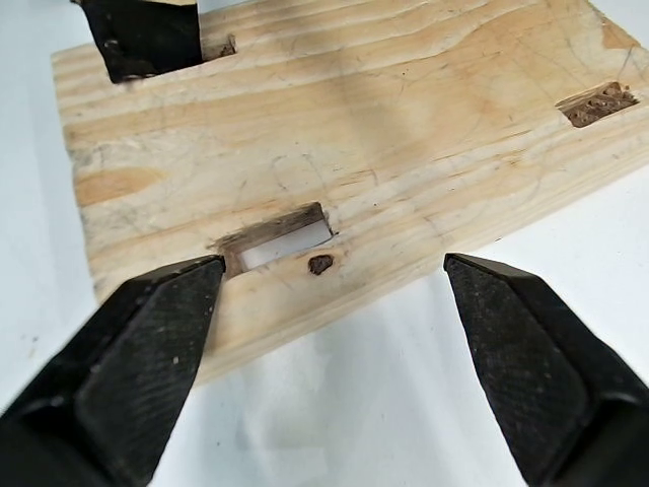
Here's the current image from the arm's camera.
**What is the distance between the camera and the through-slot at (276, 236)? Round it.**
Roughly 11 centimetres.

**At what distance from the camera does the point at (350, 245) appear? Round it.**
Roughly 11 centimetres.

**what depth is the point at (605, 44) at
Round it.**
Roughly 16 centimetres.

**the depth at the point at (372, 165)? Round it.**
Roughly 12 centimetres.

